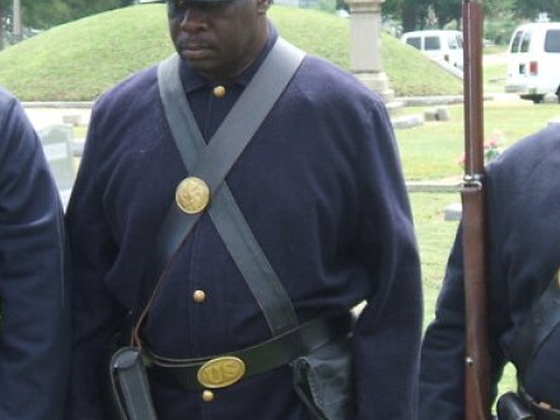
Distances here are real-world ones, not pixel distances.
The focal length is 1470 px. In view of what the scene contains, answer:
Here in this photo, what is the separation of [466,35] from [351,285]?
740 millimetres

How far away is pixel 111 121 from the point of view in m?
3.83

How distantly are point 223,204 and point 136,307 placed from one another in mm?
376

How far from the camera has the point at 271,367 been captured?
362cm

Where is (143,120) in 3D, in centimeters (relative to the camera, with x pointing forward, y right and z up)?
(379, -35, 23)

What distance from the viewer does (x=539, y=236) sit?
3.22 m

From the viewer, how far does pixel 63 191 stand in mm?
8685

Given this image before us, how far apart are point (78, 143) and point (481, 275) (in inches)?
703

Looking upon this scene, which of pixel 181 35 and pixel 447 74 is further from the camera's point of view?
pixel 447 74

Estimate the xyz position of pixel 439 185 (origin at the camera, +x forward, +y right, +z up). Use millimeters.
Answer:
(16358, 1777, 276)

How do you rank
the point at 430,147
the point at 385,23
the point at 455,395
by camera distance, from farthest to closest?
the point at 385,23 → the point at 430,147 → the point at 455,395

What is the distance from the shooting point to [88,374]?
3864mm

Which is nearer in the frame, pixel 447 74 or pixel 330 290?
pixel 330 290

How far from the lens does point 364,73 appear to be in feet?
90.2

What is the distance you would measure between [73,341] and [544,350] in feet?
4.25

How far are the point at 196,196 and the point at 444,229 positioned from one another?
384 inches

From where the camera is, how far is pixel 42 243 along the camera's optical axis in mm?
3709

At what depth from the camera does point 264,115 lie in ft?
12.1

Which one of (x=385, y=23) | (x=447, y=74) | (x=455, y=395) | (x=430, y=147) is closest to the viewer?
(x=455, y=395)

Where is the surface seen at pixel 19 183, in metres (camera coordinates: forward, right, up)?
(3.73, -0.66, 0.07)

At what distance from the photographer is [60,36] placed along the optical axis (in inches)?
1365

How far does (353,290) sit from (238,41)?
70 cm
